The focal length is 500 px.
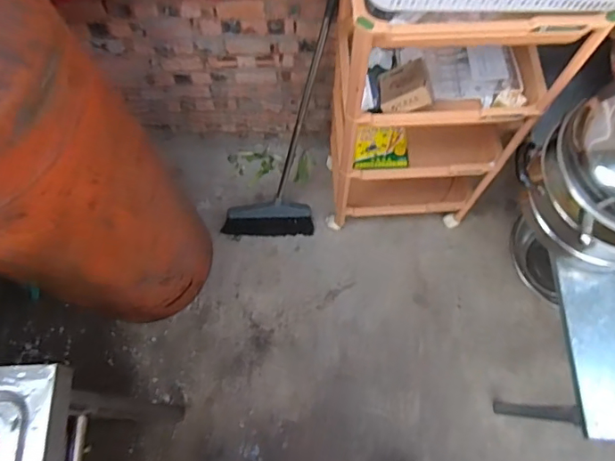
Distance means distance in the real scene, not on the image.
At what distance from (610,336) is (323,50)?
82.9cm

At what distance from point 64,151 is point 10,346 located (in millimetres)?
1056

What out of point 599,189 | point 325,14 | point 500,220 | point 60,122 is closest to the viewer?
point 60,122

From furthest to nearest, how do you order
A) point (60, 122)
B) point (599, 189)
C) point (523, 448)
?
1. point (523, 448)
2. point (599, 189)
3. point (60, 122)

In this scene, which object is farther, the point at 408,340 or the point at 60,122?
the point at 408,340

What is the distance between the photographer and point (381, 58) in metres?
1.00

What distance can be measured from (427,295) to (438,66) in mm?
684

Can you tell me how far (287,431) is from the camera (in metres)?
1.35

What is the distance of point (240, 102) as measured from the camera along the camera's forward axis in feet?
4.69

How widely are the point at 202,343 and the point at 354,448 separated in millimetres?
506

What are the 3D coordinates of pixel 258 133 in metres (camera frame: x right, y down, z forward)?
(-0.151, -0.300, 1.547)

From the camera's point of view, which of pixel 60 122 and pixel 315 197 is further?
pixel 315 197

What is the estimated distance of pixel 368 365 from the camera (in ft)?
4.46

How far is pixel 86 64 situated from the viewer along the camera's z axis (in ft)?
2.39

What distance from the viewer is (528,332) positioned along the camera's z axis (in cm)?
134.3

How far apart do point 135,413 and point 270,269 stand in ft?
1.78

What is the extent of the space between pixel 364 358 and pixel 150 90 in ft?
3.06

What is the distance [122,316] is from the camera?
128.3 centimetres

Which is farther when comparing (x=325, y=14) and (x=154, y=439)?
(x=154, y=439)

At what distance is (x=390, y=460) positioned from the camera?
50.50 inches

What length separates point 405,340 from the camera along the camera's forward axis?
1385 mm

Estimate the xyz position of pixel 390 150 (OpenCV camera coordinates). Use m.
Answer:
(0.203, -0.195, 1.222)

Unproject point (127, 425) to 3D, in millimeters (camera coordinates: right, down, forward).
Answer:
(-492, 534, 1388)
